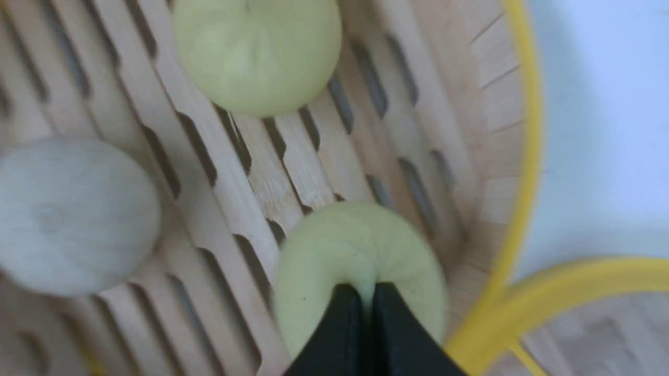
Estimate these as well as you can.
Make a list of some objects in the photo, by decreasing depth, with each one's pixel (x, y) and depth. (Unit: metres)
bamboo steamer basket: [427, 112]; 0.184 m
pale green bun: [258, 58]; 0.146 m
pale green bun: [361, 246]; 0.120 m

